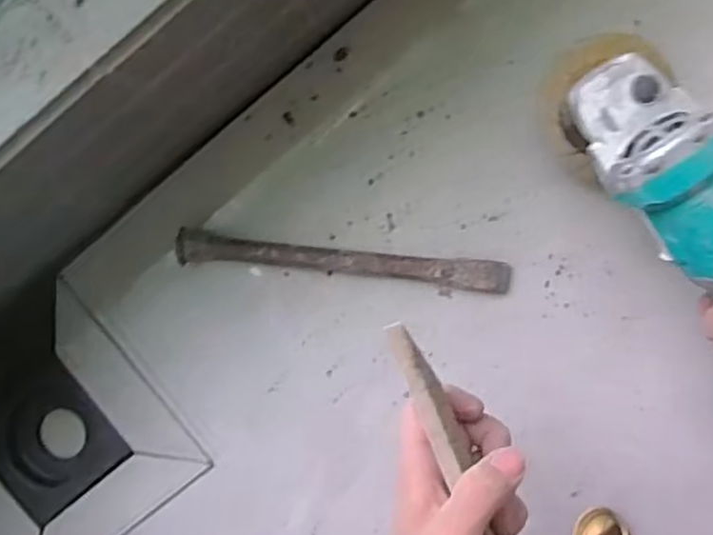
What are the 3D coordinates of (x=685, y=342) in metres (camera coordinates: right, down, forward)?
(0.239, 0.054, 0.489)

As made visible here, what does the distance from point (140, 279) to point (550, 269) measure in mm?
314

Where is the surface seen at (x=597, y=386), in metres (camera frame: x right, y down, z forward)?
(0.181, 0.089, 0.515)

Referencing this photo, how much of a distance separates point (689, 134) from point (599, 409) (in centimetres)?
22.7

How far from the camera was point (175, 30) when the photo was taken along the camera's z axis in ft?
1.228

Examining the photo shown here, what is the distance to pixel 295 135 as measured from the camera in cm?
53.9

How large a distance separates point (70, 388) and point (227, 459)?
14.4 cm

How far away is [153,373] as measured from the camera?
56.9 centimetres

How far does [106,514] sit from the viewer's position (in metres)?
0.573

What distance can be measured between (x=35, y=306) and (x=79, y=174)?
0.147 m

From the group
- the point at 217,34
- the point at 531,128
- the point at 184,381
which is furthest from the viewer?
the point at 184,381

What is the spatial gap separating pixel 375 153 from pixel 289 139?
0.066m

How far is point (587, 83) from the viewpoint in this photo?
419 millimetres

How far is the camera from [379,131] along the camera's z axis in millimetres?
528

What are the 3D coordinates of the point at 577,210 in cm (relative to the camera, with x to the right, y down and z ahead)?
(16.2, -4.2, 50.2)

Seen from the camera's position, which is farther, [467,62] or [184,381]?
[184,381]

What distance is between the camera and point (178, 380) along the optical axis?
22.28 inches

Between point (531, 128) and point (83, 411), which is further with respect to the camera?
point (83, 411)

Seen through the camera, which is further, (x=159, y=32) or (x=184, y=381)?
(x=184, y=381)

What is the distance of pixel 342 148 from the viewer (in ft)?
1.754

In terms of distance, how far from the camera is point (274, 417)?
551 millimetres

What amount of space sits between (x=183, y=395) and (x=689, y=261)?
0.385 meters

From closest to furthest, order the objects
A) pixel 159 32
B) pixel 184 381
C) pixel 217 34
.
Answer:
pixel 159 32 → pixel 217 34 → pixel 184 381
